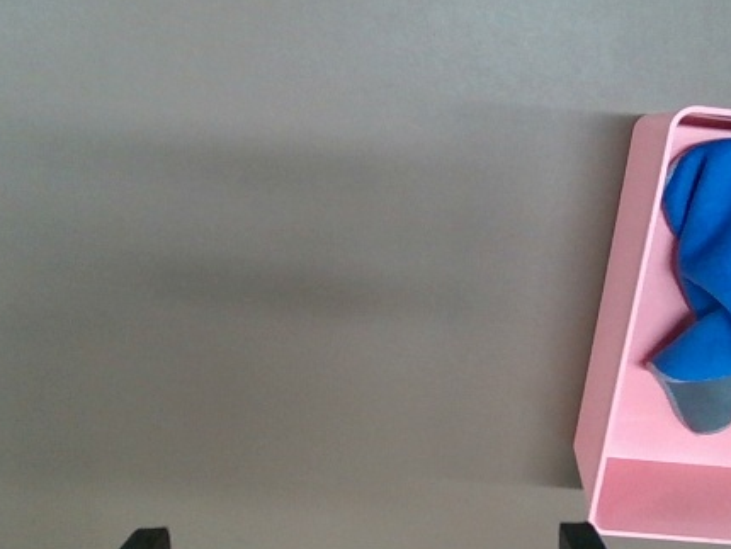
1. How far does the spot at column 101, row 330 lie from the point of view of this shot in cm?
58.4 centimeters
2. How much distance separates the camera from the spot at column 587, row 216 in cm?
52.3 centimeters
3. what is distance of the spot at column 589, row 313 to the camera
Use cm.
54.5 centimeters
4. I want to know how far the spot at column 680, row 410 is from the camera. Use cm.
54.9 centimeters
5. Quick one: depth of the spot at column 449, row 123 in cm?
51.1 centimeters
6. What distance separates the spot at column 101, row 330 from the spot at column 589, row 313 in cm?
42.0 centimeters
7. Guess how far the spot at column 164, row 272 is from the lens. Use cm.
56.4 centimeters
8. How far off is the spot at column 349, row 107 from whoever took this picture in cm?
51.4 centimeters
